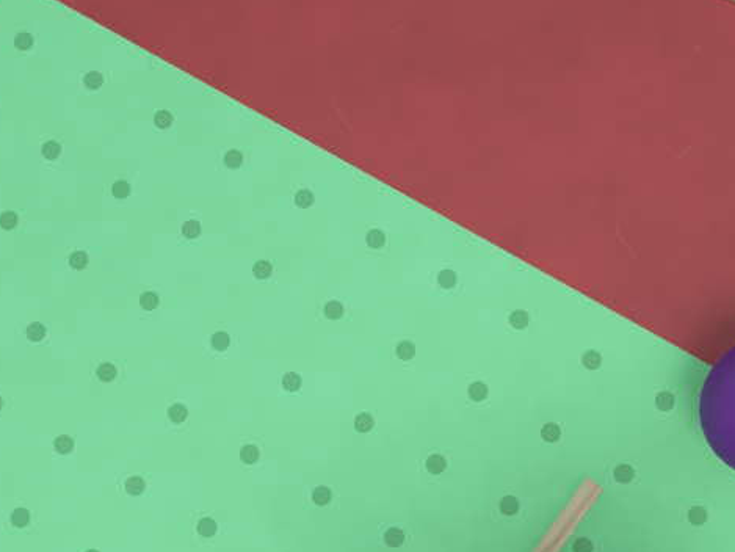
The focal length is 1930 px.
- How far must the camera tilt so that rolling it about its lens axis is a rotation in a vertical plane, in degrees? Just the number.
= 79
